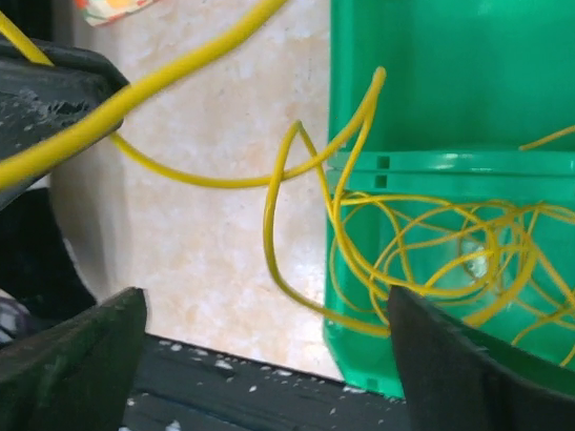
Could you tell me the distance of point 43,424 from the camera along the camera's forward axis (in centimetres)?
8.0

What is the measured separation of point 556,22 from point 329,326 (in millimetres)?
223

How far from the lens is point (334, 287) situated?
0.295m

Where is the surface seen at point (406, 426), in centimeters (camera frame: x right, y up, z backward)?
(8.6, -15.2, -32.3)

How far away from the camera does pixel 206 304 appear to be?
41.8 centimetres

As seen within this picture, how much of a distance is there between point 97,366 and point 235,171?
29.1cm

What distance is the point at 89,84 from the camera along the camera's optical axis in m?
0.095

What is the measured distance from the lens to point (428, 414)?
111 mm

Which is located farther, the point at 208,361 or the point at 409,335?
the point at 208,361

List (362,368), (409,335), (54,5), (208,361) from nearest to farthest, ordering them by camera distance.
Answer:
1. (409,335)
2. (362,368)
3. (208,361)
4. (54,5)

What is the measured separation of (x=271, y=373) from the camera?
1.259 ft

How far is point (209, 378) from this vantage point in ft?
1.386

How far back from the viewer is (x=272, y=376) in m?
0.383

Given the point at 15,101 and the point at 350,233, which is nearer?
the point at 15,101

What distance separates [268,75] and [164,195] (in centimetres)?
15.6

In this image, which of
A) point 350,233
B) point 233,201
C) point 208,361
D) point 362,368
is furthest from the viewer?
point 208,361

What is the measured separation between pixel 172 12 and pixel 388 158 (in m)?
0.274

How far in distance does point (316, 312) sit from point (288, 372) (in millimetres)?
64

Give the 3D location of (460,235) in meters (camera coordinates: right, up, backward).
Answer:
(0.107, -0.013, -0.282)

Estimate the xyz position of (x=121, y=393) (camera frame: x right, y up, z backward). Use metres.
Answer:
(-0.046, -0.049, -0.122)

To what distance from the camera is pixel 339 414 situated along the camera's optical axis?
0.351m

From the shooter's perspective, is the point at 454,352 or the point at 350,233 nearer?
the point at 454,352

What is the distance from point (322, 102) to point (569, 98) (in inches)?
6.14
